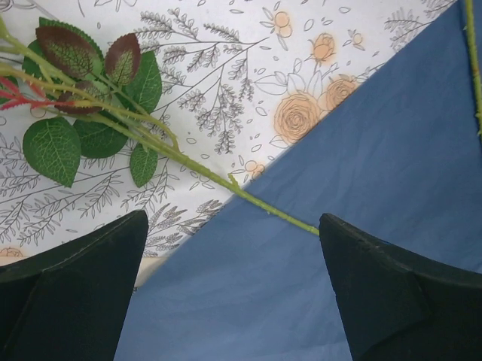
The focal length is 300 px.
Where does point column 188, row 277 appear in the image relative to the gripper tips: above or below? Below
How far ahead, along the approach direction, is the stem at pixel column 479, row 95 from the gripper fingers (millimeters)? Approximately 150 millimeters
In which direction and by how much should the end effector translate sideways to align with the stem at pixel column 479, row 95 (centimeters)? Right by 22.2 centimeters
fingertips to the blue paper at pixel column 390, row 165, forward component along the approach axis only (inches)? Approximately 3.9 inches
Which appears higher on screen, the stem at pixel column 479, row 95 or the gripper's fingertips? The stem at pixel column 479, row 95
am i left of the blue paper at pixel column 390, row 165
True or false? True
